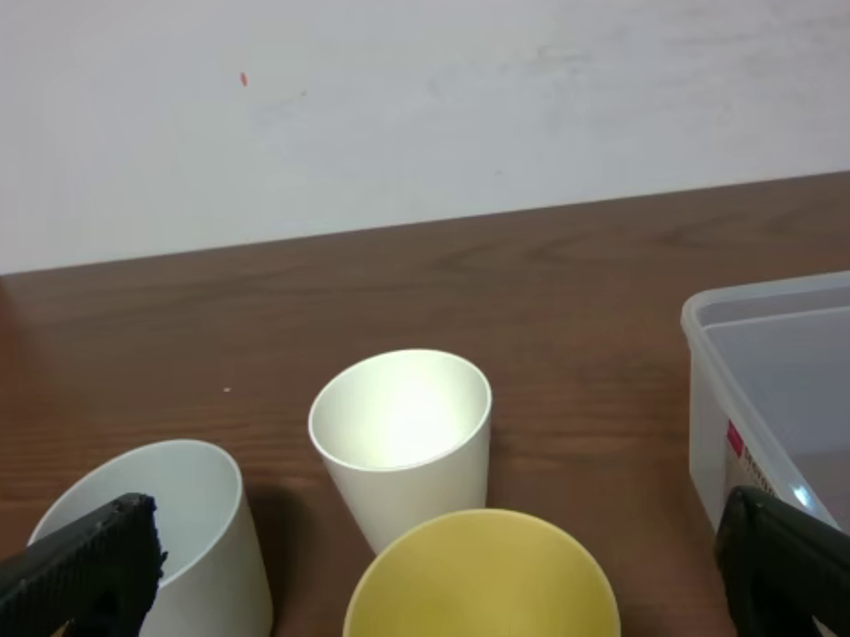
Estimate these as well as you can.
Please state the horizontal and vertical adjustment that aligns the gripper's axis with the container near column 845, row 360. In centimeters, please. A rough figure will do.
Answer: Move 20 cm right and 7 cm down.
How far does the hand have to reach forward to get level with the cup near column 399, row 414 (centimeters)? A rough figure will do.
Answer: 17 cm along the approach axis.
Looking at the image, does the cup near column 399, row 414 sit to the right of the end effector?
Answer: No.
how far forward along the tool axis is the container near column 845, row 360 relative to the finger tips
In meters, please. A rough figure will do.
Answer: 0.16 m in the pointing direction.
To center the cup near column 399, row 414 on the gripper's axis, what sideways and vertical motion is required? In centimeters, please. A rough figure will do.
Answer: The gripper should go 1 cm left and 10 cm down.
